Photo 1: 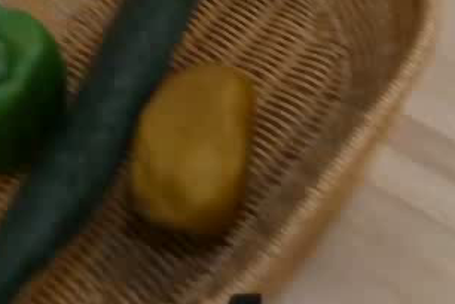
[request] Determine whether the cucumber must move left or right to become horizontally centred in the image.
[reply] right
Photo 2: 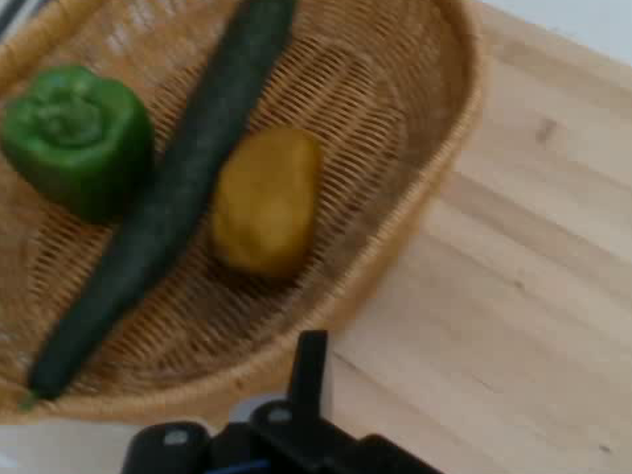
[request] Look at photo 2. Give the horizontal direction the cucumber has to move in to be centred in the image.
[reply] right
